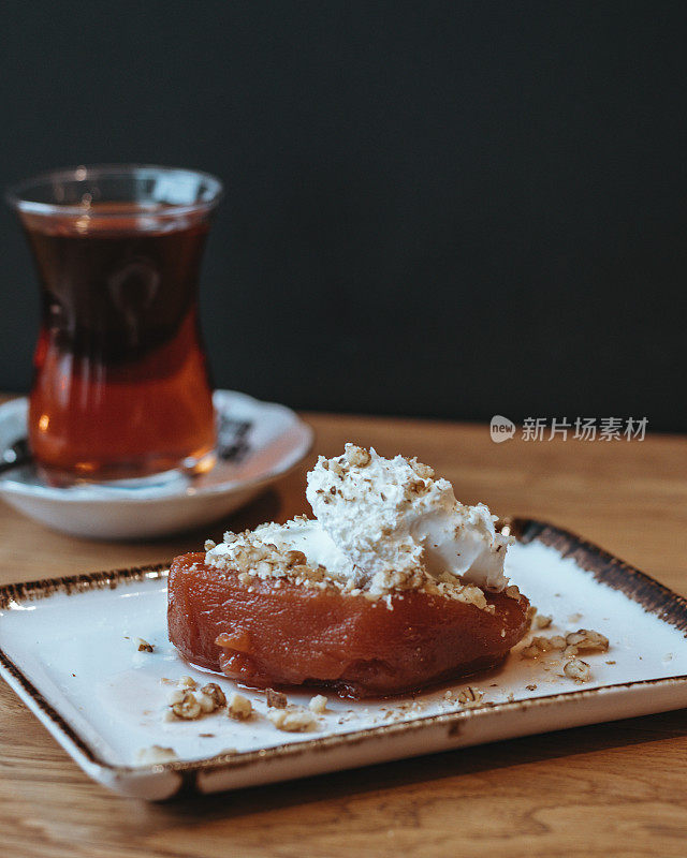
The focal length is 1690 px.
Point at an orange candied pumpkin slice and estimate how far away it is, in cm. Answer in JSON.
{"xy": [332, 633], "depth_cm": 42.2}
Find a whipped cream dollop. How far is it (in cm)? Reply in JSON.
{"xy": [384, 528], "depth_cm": 42.9}
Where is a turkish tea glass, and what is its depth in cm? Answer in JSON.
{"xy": [119, 322], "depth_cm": 54.9}
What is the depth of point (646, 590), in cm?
47.4
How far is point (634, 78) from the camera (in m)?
0.680
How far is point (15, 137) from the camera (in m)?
0.742
